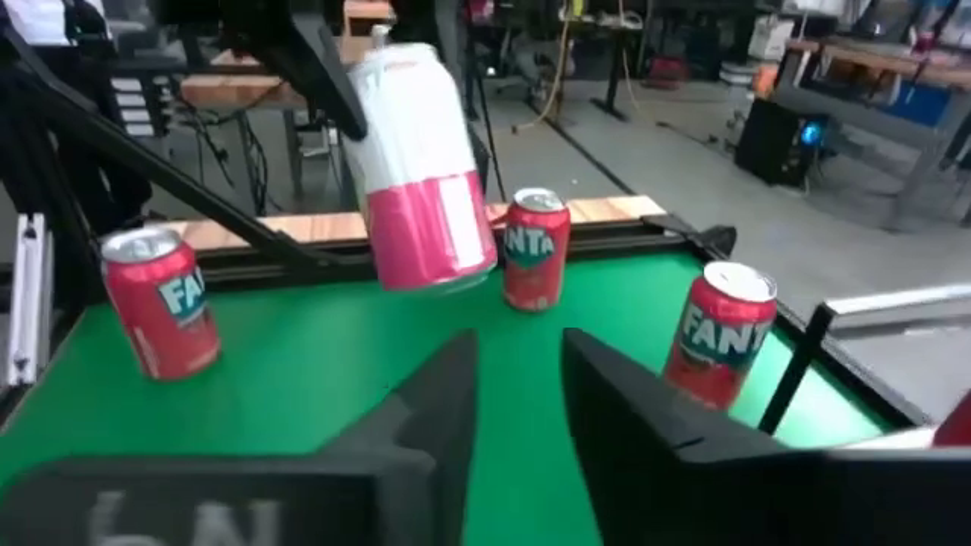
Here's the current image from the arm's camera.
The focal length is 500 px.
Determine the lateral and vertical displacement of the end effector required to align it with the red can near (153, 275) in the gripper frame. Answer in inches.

10.2 to the left, then 3.1 down

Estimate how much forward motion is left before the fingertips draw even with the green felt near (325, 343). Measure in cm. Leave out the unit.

32.6

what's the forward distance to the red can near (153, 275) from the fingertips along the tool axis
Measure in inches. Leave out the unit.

9.9

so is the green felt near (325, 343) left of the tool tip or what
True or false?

true

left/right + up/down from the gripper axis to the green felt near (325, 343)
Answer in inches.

6.4 to the left, then 7.0 down

